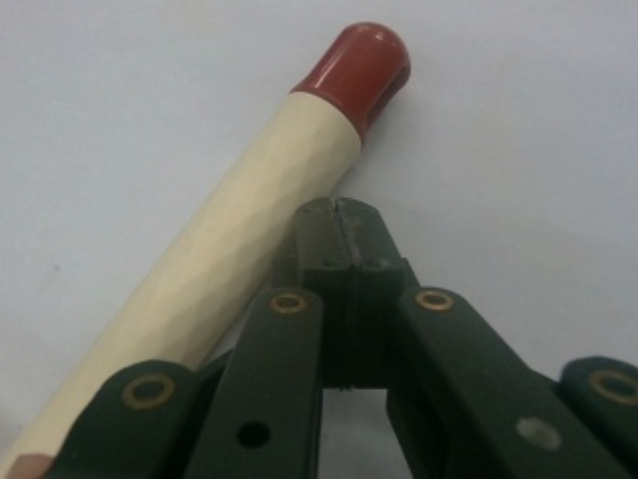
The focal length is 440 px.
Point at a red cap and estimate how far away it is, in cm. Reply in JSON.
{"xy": [359, 64], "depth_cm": 11.2}
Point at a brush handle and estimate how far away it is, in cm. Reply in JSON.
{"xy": [228, 240], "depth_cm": 9.4}
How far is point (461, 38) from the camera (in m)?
0.135
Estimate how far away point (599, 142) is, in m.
0.120
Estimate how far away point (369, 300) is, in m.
0.077
